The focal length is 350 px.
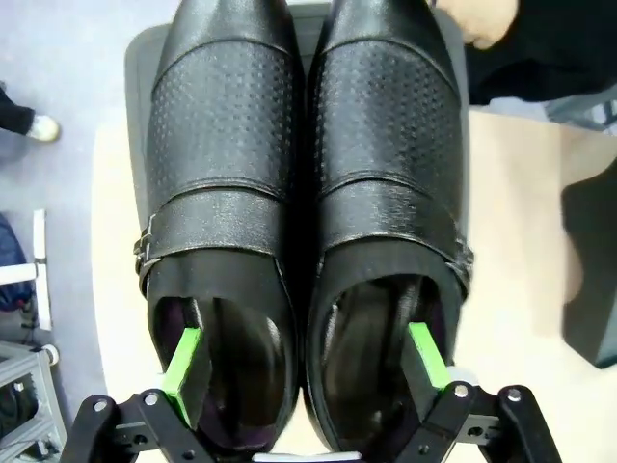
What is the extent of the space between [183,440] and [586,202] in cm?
36.2

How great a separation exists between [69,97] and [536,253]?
1.708 metres

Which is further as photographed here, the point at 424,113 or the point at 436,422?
the point at 424,113

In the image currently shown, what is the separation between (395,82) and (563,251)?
0.971 feet

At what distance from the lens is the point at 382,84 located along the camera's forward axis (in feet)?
0.430

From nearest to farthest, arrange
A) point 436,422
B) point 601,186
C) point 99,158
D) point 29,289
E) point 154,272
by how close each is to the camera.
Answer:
point 436,422 < point 154,272 < point 601,186 < point 99,158 < point 29,289

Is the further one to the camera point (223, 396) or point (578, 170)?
point (578, 170)

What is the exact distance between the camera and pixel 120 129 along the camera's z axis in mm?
289

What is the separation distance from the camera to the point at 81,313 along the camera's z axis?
121.6 centimetres

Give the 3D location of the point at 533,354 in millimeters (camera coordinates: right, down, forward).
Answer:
(236, 123, 298)

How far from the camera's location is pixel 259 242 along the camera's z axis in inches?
4.83

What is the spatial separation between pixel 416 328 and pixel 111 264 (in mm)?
281

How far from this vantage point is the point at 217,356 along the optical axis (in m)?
0.139

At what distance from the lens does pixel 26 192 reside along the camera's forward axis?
1.215 m

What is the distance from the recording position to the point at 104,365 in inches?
11.61

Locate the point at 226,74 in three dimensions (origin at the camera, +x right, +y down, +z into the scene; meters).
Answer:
(-0.035, -0.069, 0.135)

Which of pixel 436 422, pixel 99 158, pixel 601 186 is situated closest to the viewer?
pixel 436 422

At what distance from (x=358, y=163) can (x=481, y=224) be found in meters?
0.222

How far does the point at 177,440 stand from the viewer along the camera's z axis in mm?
82

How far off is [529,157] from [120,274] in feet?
1.361

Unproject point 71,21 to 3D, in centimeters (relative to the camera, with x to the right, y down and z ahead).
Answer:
(-117.9, -107.3, 121.1)

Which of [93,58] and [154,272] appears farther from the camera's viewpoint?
[93,58]

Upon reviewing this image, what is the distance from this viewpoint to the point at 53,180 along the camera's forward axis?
121.7 cm
